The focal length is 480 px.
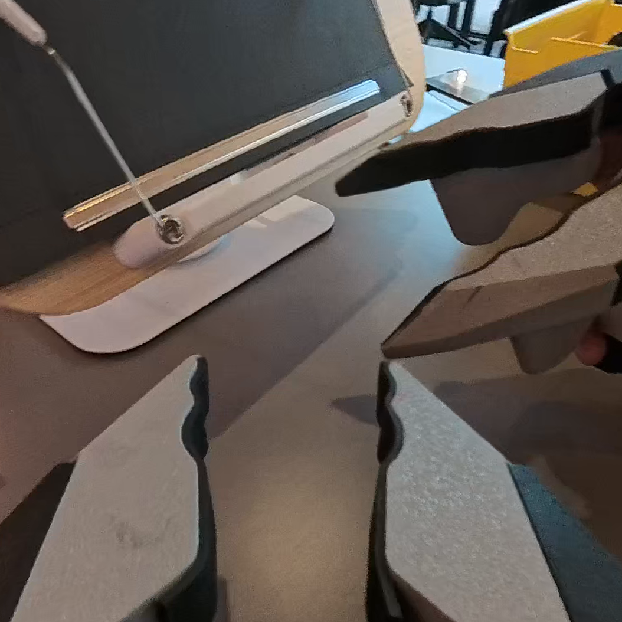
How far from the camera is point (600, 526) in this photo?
0.190m

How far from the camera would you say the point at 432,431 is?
0.323 feet

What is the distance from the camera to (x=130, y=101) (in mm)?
213

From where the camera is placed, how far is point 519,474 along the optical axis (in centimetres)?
8.7

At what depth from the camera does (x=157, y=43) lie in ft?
0.743

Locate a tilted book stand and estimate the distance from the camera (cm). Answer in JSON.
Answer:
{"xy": [72, 41], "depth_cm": 20.1}

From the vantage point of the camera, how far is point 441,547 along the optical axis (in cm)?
7.0

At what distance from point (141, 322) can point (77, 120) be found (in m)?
0.127

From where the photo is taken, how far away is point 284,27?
0.280 m

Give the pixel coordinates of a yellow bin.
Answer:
(587,29)

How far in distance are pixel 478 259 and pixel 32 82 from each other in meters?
0.283

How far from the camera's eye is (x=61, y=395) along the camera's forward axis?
0.249 metres

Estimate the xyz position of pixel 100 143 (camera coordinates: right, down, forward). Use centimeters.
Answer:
(-8.3, -6.1, 20.1)

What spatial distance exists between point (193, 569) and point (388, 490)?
0.119 ft

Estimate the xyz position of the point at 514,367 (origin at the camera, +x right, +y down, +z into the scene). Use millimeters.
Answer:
(114, 36, 268)
